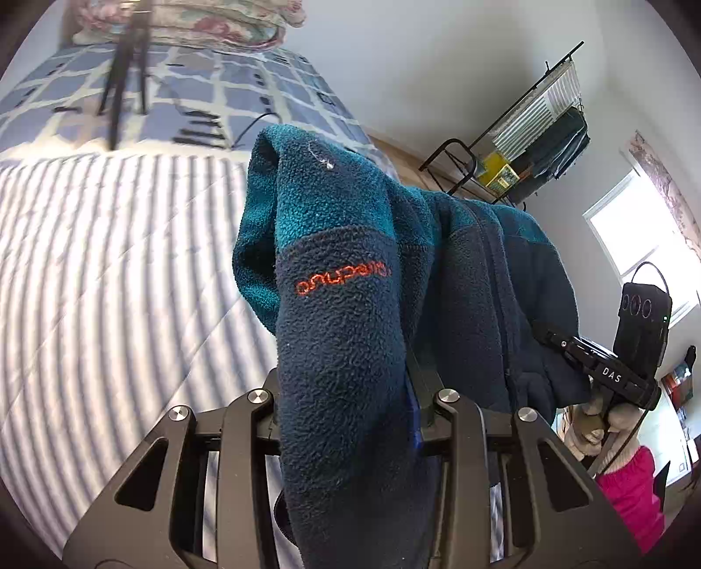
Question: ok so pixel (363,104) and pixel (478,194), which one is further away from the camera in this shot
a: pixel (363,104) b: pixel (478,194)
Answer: b

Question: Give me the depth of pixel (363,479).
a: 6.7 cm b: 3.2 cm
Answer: a

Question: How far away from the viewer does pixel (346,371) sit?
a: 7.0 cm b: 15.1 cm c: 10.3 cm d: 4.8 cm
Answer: a

